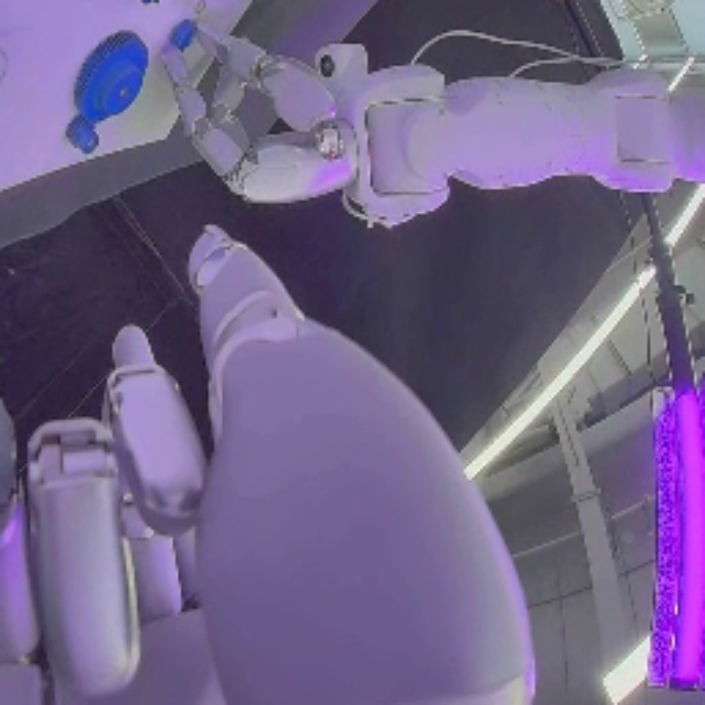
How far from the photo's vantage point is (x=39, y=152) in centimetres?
19.2

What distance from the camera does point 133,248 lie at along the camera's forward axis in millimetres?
894

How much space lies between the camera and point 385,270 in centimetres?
111.5

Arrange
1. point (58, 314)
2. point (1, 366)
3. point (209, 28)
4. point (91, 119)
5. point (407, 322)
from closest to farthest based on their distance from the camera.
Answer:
1. point (91, 119)
2. point (209, 28)
3. point (1, 366)
4. point (58, 314)
5. point (407, 322)

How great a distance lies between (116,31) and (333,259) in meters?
0.892

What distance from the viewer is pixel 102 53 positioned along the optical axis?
179 millimetres

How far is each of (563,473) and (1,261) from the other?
3.134m

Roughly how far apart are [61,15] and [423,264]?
107.0 centimetres

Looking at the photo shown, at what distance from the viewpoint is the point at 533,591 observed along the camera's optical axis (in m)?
2.428

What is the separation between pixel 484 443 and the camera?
2.342m

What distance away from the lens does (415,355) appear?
1217 mm

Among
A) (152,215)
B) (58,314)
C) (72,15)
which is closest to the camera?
(72,15)

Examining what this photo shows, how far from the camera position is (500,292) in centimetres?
122.3

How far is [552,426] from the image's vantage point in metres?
2.658

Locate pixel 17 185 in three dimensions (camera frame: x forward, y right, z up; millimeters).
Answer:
(191, -239, 110)

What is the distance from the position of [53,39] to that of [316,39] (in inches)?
19.37

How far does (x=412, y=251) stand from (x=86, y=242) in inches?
35.96

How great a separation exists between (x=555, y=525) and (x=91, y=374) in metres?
2.886

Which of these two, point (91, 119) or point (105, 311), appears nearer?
point (91, 119)

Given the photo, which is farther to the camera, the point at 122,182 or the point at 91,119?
the point at 122,182

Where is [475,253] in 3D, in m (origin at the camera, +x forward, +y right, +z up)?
(1.163, 0.395, 0.247)

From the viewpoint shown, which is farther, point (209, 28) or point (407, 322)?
point (407, 322)

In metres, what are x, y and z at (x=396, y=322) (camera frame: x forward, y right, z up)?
(1.170, 0.137, 0.074)
